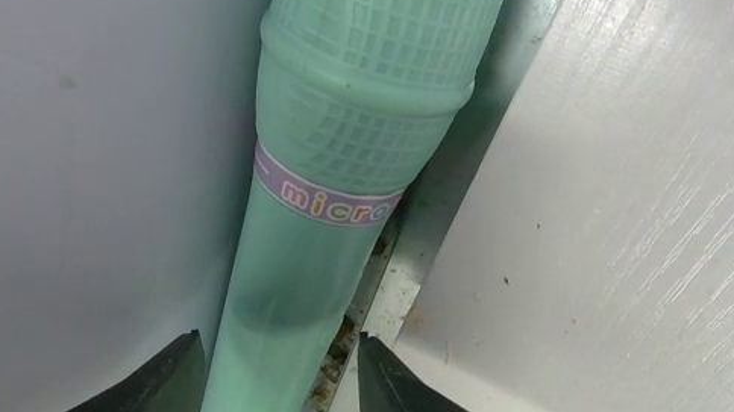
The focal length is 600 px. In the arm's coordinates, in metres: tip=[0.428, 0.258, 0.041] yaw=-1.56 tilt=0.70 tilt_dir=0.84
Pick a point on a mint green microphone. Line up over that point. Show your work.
Mint green microphone: pixel (378, 24)
Where the gripper would land: (306, 328)
Offset right in the image ≈ 0.026 m
Offset up in the image ≈ 0.076 m
Image right, in the arm's axes = (cos(yaw), sin(yaw)) = (cos(-1.56), sin(-1.56)) = (0.011, -1.000)
Image up, in the arm's axes = (-sin(yaw), cos(yaw)) = (1.000, 0.011)
Move = offset right × image right + offset up × image up = 0.026 × (0.011, -1.000) + 0.076 × (1.000, 0.011) = (0.076, -0.025) m
New position = tip + move = (0.428, 0.258) + (0.076, -0.025) = (0.504, 0.233) m
Length of the move = √(0.076² + (-0.025)²) = 0.080 m
Lined up already (within 0.02 m)? 0.080 ≥ 0.02, so no
